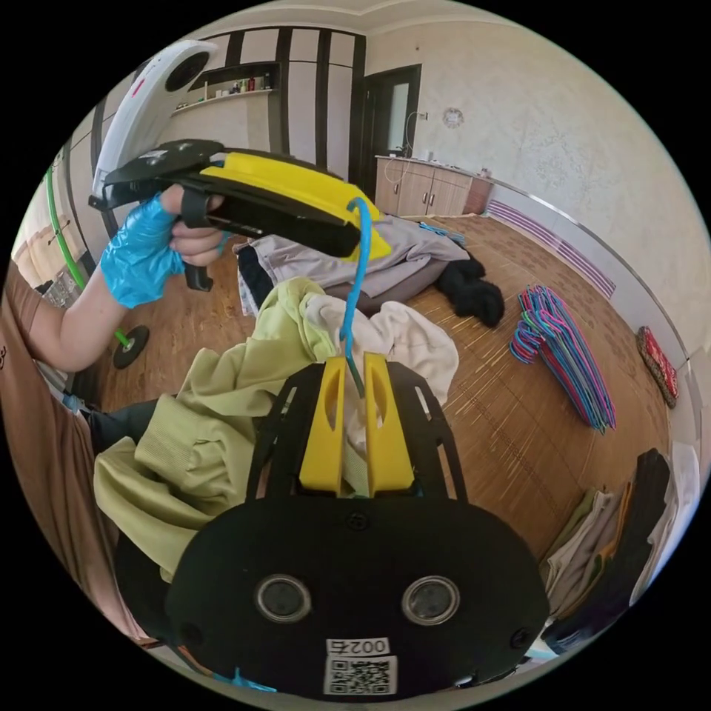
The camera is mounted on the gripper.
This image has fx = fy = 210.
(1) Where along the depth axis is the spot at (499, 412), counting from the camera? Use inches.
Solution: I'd estimate 16 in.
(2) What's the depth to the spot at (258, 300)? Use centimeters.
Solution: It's roughly 61 cm from the lens.
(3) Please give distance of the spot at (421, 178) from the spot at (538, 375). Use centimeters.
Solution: Roughly 246 cm.
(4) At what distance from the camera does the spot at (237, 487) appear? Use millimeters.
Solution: Roughly 221 mm.
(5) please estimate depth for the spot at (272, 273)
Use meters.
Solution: 0.63 m, roughly.
